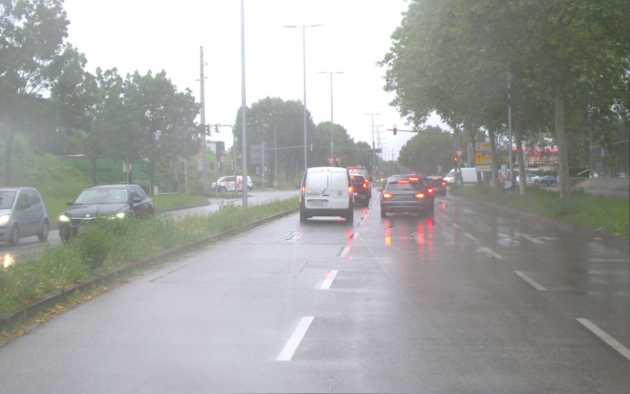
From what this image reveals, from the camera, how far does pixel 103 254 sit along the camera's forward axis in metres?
15.9

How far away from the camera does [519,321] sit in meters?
12.1

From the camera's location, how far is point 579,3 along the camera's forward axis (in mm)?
28261

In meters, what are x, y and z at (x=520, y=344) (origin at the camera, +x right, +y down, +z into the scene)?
(1.94, 1.40, 10.49)

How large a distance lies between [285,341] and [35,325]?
2.68 m

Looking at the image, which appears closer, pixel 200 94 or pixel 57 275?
pixel 57 275

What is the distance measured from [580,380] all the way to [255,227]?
21937 mm

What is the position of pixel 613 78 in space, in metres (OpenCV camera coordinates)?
(12.28, -4.66, 45.95)

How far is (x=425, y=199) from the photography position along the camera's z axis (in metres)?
40.9

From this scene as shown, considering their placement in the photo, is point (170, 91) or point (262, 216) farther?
point (170, 91)

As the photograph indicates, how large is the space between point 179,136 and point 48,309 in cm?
6458

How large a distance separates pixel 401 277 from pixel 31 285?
690 cm

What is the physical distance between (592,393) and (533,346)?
87.4 inches

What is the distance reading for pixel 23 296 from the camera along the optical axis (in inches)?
477

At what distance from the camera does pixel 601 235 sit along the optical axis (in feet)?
93.6

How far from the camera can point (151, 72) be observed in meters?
76.8

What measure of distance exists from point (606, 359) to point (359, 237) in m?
26.0

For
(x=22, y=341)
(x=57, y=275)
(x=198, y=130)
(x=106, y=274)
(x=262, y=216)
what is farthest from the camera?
(x=198, y=130)

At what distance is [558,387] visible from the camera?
8397 millimetres

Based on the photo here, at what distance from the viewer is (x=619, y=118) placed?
41380 millimetres

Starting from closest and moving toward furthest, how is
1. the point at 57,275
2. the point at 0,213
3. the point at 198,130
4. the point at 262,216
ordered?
the point at 57,275
the point at 0,213
the point at 262,216
the point at 198,130

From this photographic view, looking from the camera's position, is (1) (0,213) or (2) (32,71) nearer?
(1) (0,213)

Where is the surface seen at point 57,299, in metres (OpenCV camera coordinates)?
(-2.92, 1.21, 12.81)
